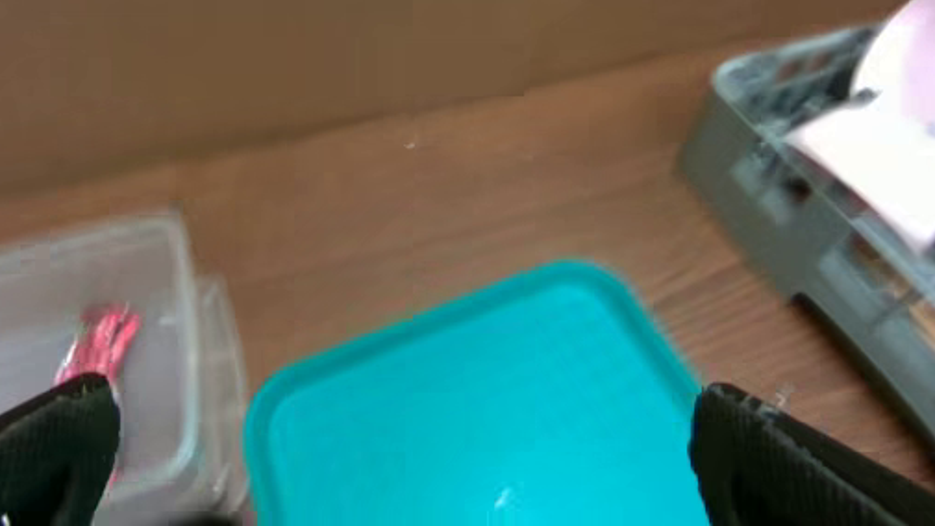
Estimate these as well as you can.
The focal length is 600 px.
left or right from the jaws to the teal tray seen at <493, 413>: Right.
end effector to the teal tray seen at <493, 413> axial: 24.0 cm.
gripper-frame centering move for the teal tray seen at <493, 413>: Right: 6.1 cm and down: 25.1 cm.
